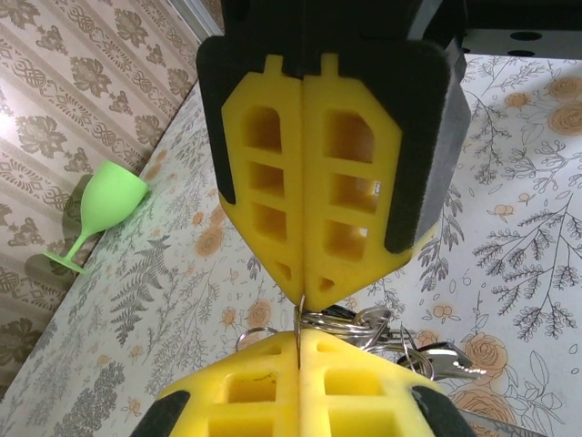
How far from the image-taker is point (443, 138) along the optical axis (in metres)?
0.063

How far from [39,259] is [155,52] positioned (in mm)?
458

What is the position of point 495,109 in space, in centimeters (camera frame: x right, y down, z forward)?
(20.0, -10.9, 34.9)

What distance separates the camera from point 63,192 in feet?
1.894

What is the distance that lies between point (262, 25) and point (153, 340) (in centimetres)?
41.5

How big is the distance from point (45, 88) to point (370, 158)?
66.9 centimetres

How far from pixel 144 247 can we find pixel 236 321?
239mm

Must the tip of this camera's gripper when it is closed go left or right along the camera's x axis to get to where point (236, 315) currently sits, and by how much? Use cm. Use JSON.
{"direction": "left", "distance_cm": 6.1}

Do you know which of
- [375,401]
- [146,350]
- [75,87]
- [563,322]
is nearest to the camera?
[375,401]

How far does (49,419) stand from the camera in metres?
0.420

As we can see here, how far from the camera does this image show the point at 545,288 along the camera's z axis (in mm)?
245

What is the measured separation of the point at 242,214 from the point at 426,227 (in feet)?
0.145

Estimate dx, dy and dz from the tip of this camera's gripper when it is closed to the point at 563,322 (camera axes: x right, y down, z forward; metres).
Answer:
(0.175, 0.034, 0.136)

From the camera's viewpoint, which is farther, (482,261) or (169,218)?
(169,218)

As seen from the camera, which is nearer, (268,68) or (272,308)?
(268,68)

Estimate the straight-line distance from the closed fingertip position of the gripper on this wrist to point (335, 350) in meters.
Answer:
0.018

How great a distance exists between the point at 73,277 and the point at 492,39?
666mm

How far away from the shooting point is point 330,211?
0.077 meters

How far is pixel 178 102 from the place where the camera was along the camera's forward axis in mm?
770

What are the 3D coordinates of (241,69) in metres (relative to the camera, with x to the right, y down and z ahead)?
(-0.011, -0.030, 0.070)

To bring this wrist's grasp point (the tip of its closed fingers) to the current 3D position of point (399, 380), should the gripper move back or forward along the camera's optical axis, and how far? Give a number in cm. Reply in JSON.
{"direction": "back", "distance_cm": 2.8}

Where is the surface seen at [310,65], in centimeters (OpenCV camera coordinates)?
(0.3, -2.7, 6.3)

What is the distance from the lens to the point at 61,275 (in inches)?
22.51

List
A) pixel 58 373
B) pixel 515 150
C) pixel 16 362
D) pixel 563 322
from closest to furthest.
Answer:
1. pixel 563 322
2. pixel 515 150
3. pixel 58 373
4. pixel 16 362

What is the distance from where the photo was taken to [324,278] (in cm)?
9.0

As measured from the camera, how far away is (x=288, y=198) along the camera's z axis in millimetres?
80
